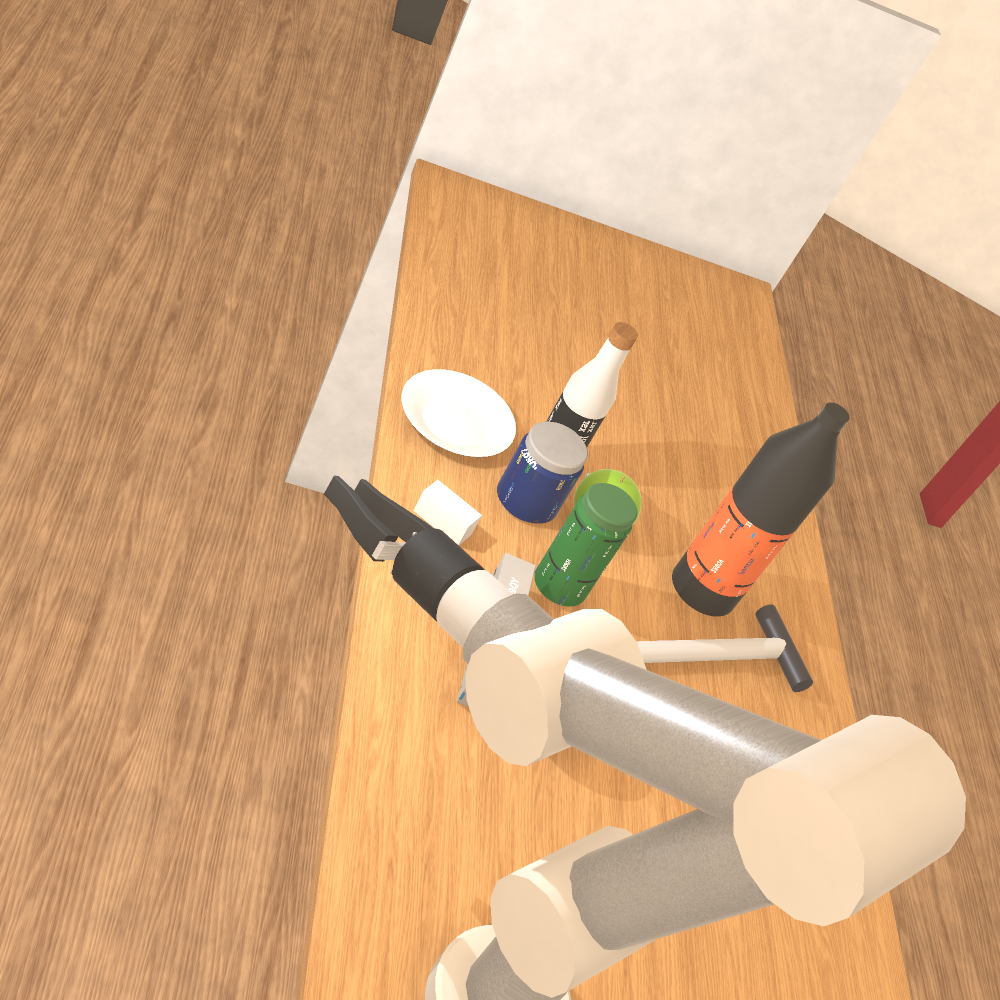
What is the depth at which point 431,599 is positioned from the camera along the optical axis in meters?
1.090

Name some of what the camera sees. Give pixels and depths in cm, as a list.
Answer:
- bottle (760, 513): 151.2 cm
- hammer (738, 649): 157.4 cm

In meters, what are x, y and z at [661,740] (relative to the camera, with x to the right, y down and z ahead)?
(0.109, 0.162, 0.904)

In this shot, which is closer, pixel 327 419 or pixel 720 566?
pixel 720 566

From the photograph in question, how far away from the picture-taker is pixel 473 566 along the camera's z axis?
1.097 m

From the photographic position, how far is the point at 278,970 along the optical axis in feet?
6.345

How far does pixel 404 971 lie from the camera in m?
1.175

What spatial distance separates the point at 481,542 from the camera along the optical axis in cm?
156.8

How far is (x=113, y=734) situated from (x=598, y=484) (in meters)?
1.010

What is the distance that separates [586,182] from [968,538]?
1.693 meters

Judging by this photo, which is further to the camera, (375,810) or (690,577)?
(690,577)

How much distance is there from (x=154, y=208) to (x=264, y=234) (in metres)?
0.249

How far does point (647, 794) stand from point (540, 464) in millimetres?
395

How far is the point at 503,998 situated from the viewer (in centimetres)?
110.0

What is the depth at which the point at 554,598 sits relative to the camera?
60.36 inches

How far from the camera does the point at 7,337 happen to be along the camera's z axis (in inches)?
101.13

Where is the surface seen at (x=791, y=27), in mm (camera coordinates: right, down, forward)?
(416, -675, 1918)

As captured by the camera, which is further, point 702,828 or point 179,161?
point 179,161
